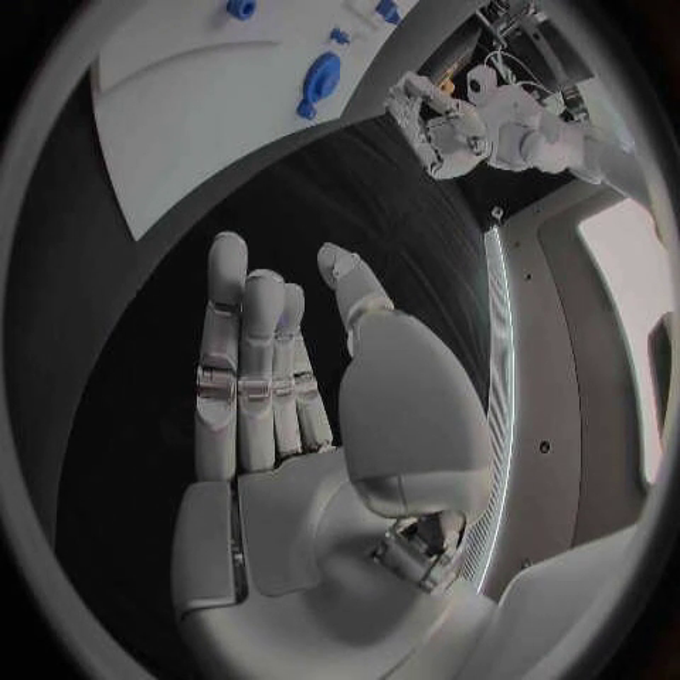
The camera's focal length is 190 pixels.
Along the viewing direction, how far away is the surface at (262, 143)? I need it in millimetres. 189 mm, roughly.
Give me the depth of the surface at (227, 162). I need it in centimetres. The surface at (227, 162) sits about 16.1 cm away.
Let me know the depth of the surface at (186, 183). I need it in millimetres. Estimated at 128 mm.
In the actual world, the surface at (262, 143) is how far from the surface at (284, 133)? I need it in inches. Estimated: 1.7 in.
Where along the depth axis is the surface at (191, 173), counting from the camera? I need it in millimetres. That's 126 mm.
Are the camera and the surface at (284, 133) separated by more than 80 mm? Yes
